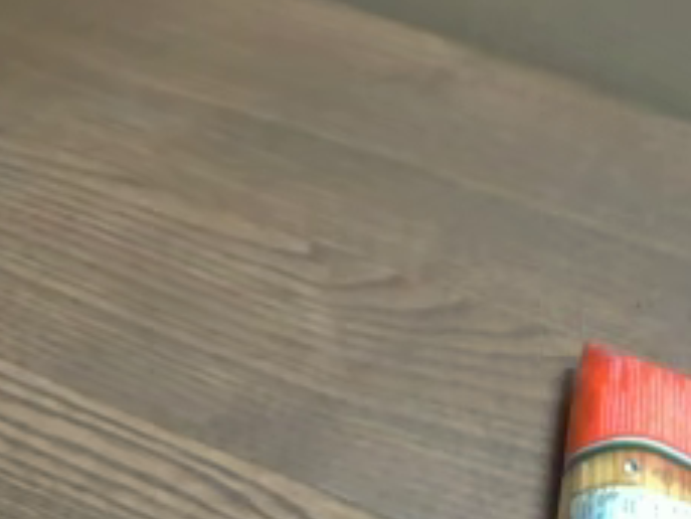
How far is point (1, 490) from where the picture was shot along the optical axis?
0.28m

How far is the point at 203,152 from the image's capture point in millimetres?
446

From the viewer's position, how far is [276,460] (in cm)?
32.0

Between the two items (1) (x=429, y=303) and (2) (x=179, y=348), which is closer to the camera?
(2) (x=179, y=348)

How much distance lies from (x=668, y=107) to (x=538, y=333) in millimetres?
264

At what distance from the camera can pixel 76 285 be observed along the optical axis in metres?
0.36

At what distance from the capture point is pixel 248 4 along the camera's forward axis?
0.58 meters

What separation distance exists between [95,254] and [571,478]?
0.19 m

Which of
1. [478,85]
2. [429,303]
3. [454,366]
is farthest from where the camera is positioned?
[478,85]

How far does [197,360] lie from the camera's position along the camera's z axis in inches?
13.51

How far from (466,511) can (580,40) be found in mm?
361

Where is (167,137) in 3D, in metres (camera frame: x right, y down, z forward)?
(-0.083, -0.057, 0.447)

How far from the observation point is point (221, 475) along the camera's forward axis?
0.31 metres

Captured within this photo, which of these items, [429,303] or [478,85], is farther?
[478,85]

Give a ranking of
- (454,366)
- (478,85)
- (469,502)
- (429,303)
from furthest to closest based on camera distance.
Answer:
(478,85)
(429,303)
(454,366)
(469,502)

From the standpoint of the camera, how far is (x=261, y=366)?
35.0 cm

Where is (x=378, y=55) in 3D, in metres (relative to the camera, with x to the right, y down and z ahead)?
(0.018, -0.119, 0.569)

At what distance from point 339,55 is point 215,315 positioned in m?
0.24

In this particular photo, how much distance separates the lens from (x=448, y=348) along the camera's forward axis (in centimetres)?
38.5

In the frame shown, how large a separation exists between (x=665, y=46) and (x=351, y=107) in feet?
0.67

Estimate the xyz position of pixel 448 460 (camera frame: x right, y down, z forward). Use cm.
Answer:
(3.3, 6.7, 34.1)

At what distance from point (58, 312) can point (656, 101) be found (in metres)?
0.41
